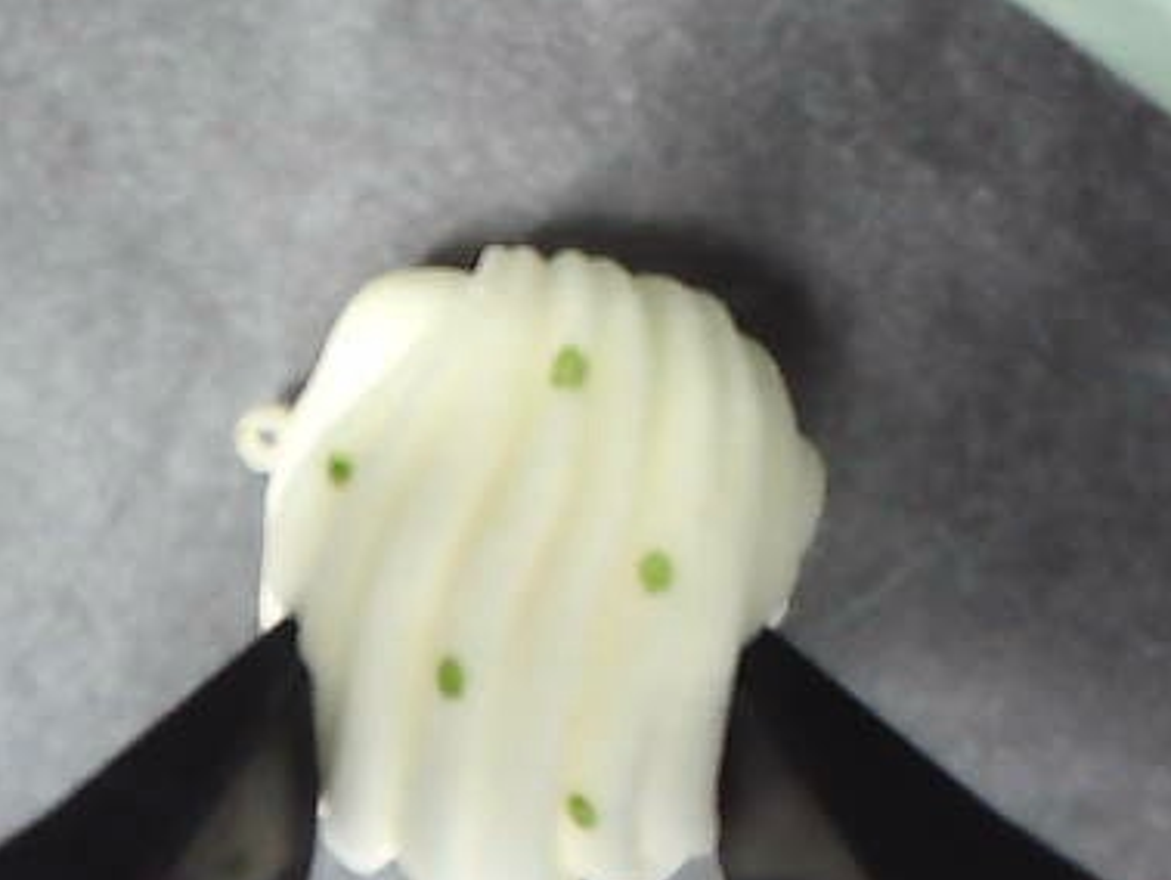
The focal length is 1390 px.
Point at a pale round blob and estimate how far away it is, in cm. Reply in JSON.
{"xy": [549, 481], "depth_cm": 10.8}
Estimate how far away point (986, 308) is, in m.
0.130
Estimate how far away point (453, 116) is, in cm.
13.2
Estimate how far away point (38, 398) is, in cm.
14.0
